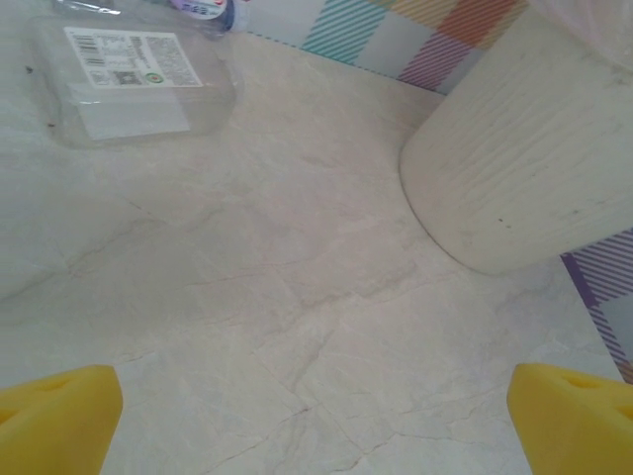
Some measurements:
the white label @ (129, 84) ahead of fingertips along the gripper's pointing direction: 23 centimeters
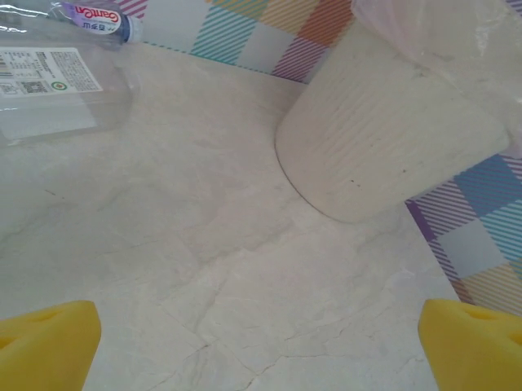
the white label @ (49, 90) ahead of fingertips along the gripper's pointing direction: 23 centimeters
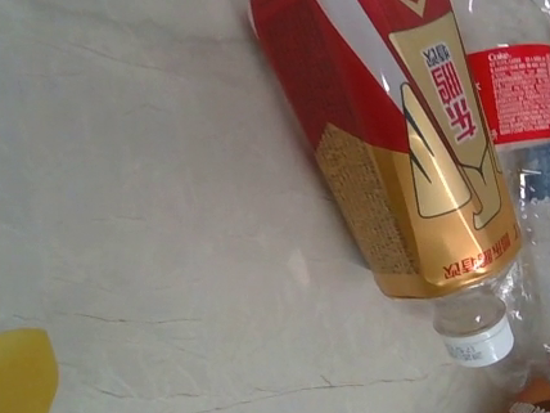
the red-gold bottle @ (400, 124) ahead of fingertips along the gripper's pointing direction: 10 centimeters
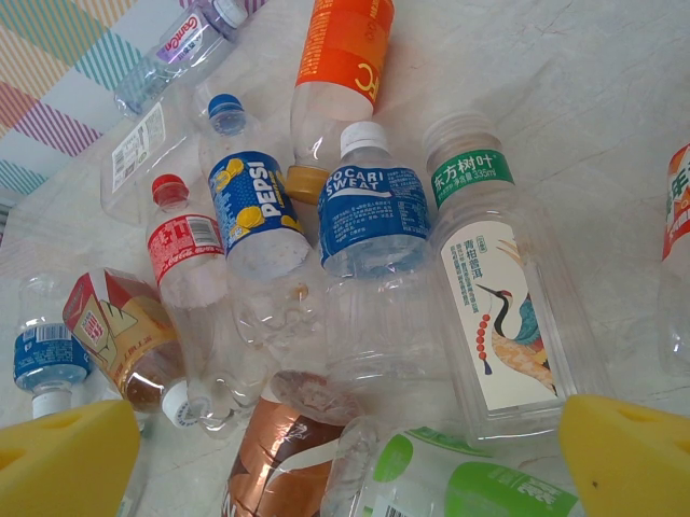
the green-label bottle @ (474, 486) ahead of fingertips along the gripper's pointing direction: 4 centimeters
